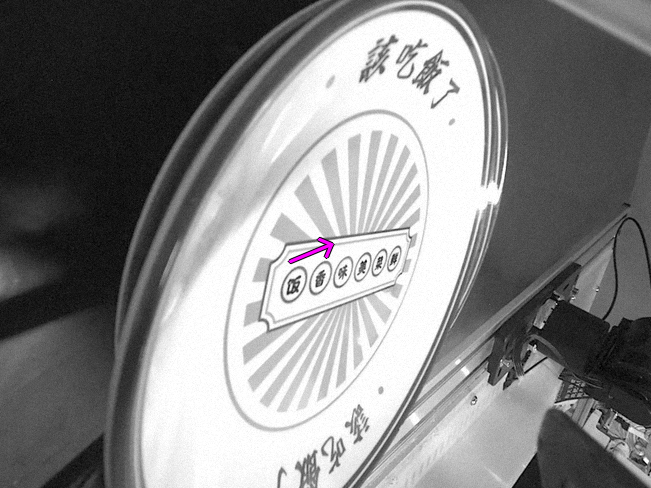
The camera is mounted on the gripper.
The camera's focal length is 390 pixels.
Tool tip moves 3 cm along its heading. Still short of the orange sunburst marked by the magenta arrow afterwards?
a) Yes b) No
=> a)
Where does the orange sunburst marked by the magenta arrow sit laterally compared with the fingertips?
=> 0.1 cm to the left
